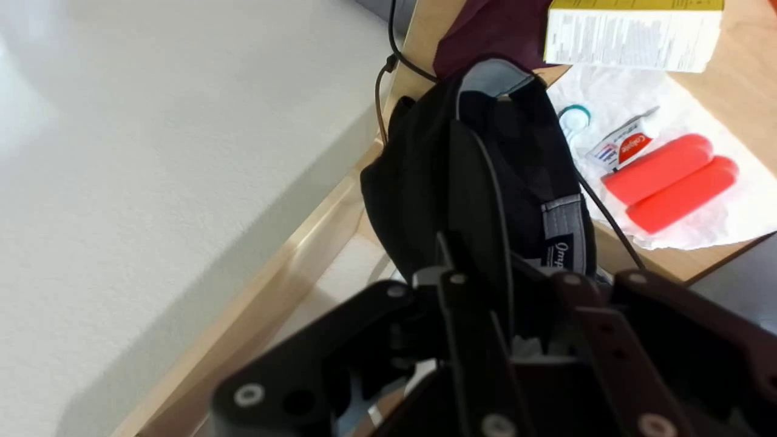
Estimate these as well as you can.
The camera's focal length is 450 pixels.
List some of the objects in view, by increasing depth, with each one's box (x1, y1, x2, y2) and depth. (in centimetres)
yellow and white box: [545, 0, 724, 72], 36.7 cm
white tissue paper: [548, 66, 777, 249], 45.6 cm
dark maroon cloth: [433, 0, 552, 79], 45.8 cm
Colgate toothpaste tube: [586, 107, 663, 172], 47.6 cm

